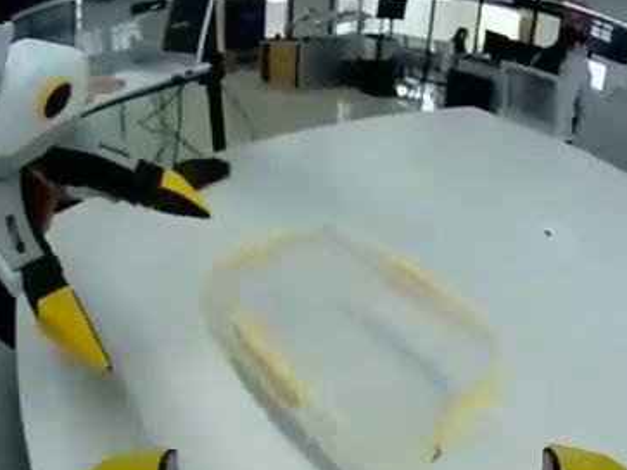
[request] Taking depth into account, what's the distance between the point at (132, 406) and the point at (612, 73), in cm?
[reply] about 336.5 centimeters
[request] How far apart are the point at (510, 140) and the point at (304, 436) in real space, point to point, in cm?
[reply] about 82.2 centimeters
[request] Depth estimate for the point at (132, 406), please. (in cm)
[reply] about 22.0 centimeters
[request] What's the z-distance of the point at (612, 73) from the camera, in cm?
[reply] about 198.5 centimeters
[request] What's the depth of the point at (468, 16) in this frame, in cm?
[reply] about 400.0 centimeters
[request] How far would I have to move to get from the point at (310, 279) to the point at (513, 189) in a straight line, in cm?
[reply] about 39.0 centimeters
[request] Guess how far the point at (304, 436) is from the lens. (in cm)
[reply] about 20.5 centimeters
